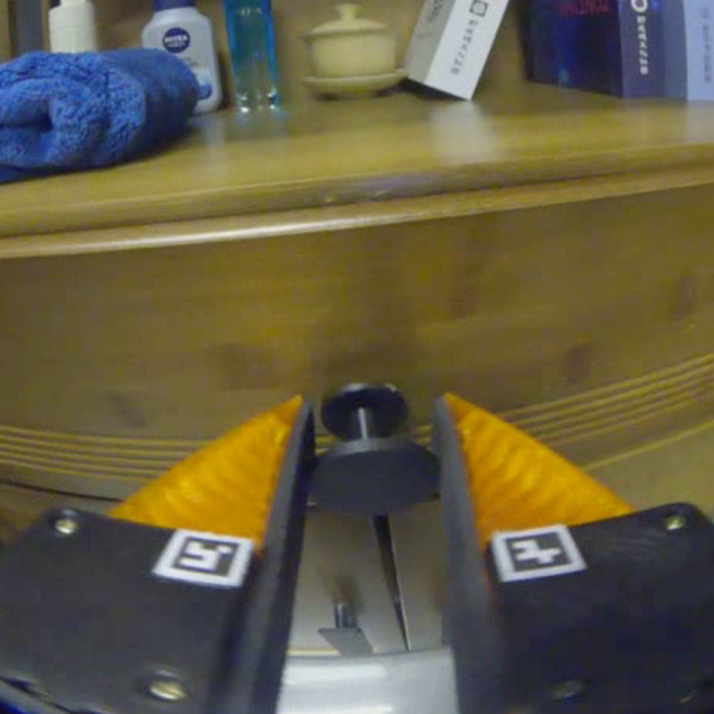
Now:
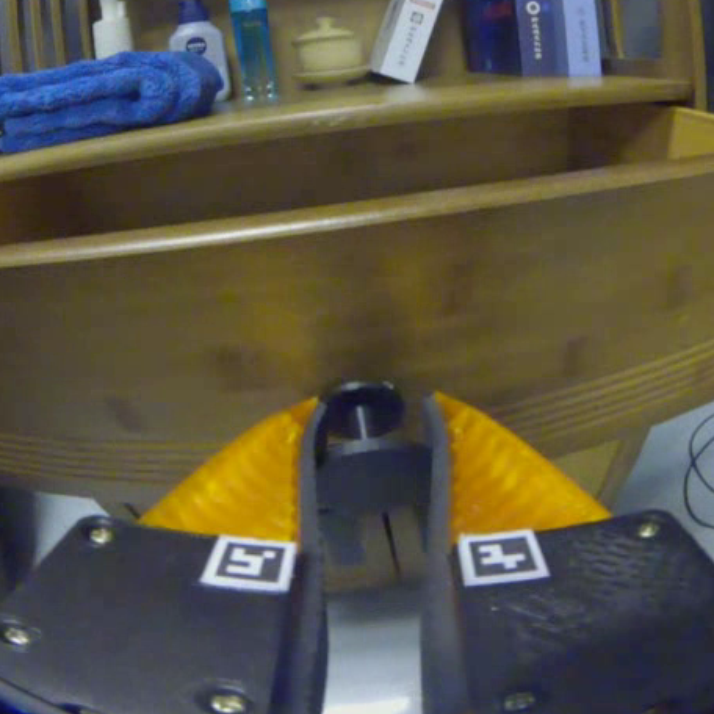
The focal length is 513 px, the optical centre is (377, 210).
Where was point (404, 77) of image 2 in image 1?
[458, 90]
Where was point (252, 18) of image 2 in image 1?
[251, 3]
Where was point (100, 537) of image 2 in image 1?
on the gripper
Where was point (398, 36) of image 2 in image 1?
[452, 32]
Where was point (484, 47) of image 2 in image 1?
[556, 54]
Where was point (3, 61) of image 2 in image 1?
out of view
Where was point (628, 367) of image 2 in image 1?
moved
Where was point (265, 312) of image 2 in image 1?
moved
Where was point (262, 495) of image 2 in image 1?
on the gripper
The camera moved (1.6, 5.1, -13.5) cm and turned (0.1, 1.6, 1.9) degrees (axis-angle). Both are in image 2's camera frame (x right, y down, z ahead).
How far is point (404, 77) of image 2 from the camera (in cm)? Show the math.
Same point in image 1: (458, 90)
Lens distortion: too large to triangulate
Depth by eye ~ 45.0 cm
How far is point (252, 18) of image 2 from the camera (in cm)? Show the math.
Same point in image 1: (251, 3)
Lens distortion: too large to triangulate
Depth by eye ~ 49.0 cm
